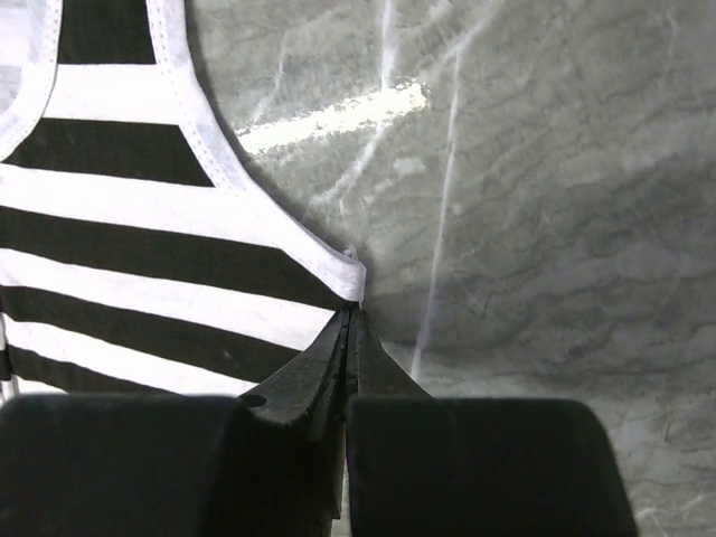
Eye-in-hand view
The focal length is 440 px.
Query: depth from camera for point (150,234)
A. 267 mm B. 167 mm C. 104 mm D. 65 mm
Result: B.
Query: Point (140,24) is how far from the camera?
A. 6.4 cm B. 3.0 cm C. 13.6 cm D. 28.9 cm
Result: C.
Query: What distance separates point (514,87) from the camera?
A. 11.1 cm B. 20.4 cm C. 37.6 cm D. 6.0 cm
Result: A.
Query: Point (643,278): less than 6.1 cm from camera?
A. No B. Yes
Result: A.
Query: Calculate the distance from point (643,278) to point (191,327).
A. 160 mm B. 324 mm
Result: A.
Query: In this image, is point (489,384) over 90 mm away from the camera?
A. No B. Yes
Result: B.
